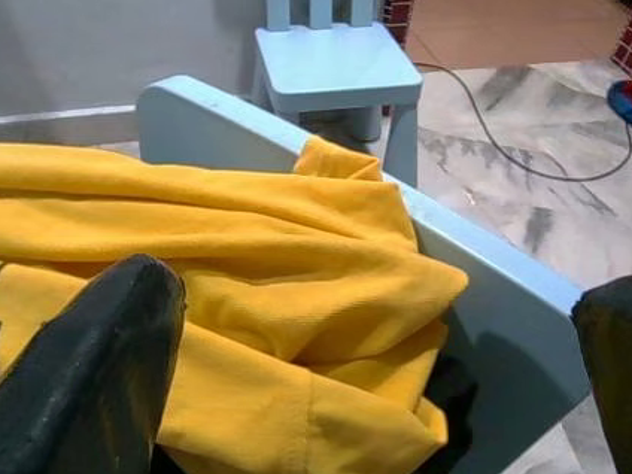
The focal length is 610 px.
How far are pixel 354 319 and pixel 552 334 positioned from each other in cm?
13.3

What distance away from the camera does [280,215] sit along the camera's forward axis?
0.301 metres

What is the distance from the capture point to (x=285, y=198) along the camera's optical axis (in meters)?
0.314

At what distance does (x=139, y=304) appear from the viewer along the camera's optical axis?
0.081m

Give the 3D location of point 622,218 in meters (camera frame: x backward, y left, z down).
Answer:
(-1.323, -0.673, -0.040)

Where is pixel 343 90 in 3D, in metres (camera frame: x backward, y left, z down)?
(-1.098, -0.048, -0.259)

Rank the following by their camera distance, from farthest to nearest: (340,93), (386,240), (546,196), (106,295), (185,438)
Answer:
(546,196), (340,93), (386,240), (185,438), (106,295)

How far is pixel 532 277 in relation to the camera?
0.332 m

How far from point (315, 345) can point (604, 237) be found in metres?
1.189

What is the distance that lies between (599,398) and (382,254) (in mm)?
176

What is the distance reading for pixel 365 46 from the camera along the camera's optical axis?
3.996 feet

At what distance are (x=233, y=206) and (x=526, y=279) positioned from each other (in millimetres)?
163

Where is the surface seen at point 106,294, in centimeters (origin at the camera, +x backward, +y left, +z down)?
(-8.1, 2.8, 0.8)

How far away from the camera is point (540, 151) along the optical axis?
1.468 m

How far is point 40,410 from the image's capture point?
60mm

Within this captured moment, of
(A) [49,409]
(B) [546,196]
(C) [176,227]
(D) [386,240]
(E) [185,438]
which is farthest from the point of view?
(B) [546,196]

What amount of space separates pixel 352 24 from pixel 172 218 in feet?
3.606

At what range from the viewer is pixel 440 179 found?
4.445ft

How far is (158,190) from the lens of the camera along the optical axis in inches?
11.47

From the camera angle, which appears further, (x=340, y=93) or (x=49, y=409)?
(x=340, y=93)

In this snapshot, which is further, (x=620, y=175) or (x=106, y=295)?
(x=620, y=175)

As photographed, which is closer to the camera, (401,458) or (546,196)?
(401,458)

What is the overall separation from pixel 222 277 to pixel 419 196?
0.495 ft
